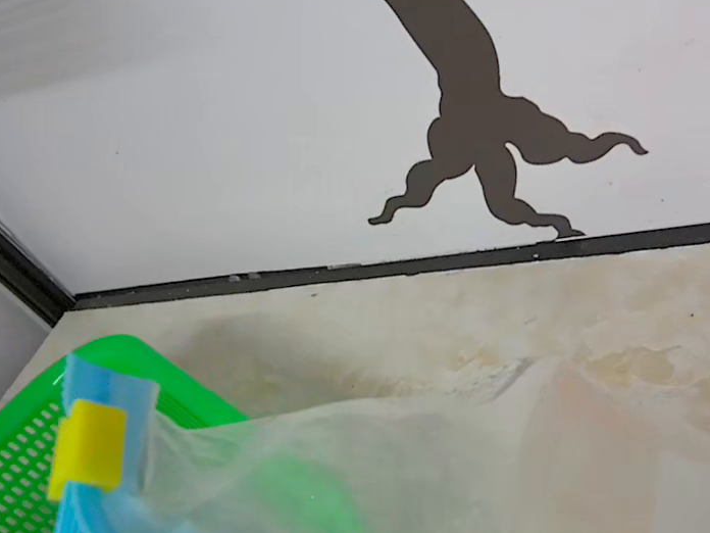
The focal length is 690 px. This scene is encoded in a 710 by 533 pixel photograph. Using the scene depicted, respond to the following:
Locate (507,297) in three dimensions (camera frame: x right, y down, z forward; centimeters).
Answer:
(11.9, 2.3, 51.8)

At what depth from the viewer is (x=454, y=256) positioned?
0.62 meters

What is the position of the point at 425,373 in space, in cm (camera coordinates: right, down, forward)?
(5.5, 7.5, 50.8)

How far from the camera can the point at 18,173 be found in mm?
775

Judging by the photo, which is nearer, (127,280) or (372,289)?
(372,289)

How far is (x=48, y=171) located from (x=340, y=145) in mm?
322

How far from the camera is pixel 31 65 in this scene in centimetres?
66.9

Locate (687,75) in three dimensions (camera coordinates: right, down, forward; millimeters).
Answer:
(226, -122, 444)

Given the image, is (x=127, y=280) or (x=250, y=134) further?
(x=127, y=280)

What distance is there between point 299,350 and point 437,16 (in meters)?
0.28

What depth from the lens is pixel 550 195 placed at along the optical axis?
1.785ft

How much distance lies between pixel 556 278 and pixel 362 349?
6.52 inches

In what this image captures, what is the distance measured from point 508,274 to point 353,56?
7.63 inches

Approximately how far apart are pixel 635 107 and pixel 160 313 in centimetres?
50.6

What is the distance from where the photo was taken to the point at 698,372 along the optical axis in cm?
39.2

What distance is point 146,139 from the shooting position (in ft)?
2.22

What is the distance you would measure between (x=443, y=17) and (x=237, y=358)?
325mm

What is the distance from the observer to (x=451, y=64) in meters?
0.51

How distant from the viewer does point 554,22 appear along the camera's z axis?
0.46 metres

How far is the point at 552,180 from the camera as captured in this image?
21.08 inches
